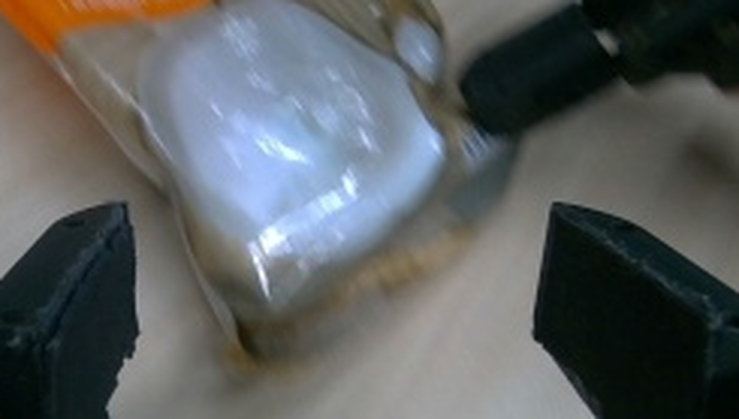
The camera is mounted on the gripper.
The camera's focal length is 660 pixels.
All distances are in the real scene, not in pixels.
<question>How far is point (643, 311) from point (345, 402)? Use a full sentence.</question>
<answer>The actual distance between point (643, 311) and point (345, 402) is close to 10.8 cm.</answer>
<question>Give me the range from the camera to point (297, 209). Tell me briefly.</question>
<answer>Point (297, 209) has a depth from the camera of 17.0 cm.</answer>
<question>how far away is point (230, 324) from point (297, 209)
Tell me briefly.</question>
<answer>The estimated distance from point (230, 324) to point (297, 209) is 3.4 cm.</answer>
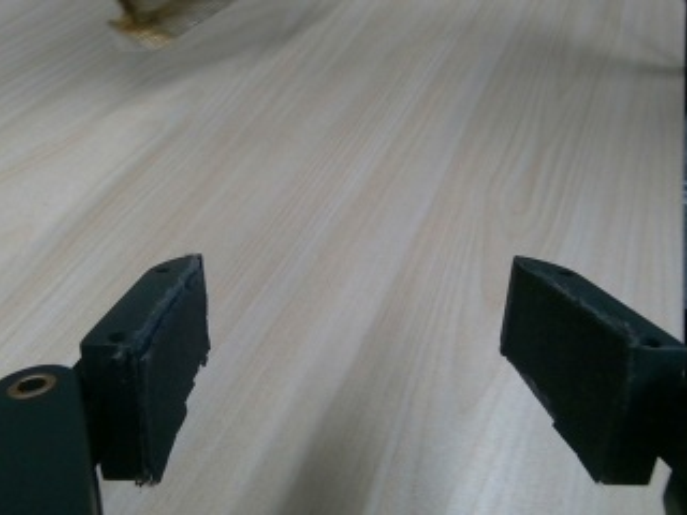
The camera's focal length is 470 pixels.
<question>How far is point (451, 468) from point (658, 322)? Use a full sentence.</question>
<answer>The actual distance between point (451, 468) and point (658, 322) is close to 10.4 cm.</answer>
<question>Give me the range from the camera to point (125, 104). Tell me briefly.</question>
<answer>Point (125, 104) has a depth from the camera of 21.6 cm.</answer>
<question>how far away is point (226, 41) from point (35, 194)
Tell me briefly.</question>
<answer>The estimated distance from point (226, 41) to point (35, 194) is 13.5 cm.</answer>
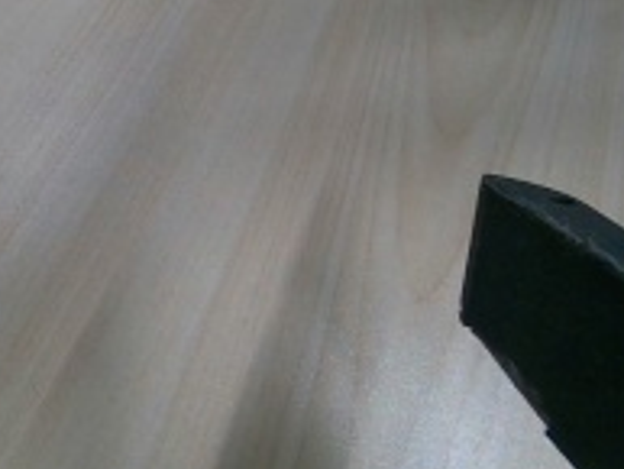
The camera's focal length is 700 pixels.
<question>How far is point (114, 273) from point (328, 444)? Use a full sentence.</question>
<answer>The actual distance between point (114, 273) and point (328, 444) is close to 5.1 cm.</answer>
<question>Give me the range from the camera to point (276, 208). Tell me briefly.</question>
<answer>Point (276, 208) has a depth from the camera of 15.3 cm.</answer>
<question>how far away is point (541, 244) from point (276, 208)
Tell me briefly.</question>
<answer>The estimated distance from point (541, 244) to point (276, 208) is 7.0 cm.</answer>
